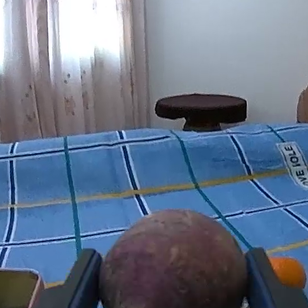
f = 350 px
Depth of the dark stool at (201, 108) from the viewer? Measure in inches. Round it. 82 in.
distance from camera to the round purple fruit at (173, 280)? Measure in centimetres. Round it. 9 cm.
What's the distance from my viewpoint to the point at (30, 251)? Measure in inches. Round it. 12 in.
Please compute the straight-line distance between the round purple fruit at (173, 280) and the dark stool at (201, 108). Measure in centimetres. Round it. 203 cm.
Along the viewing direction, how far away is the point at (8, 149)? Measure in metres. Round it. 0.45 m.
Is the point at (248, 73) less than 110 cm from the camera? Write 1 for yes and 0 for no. 0
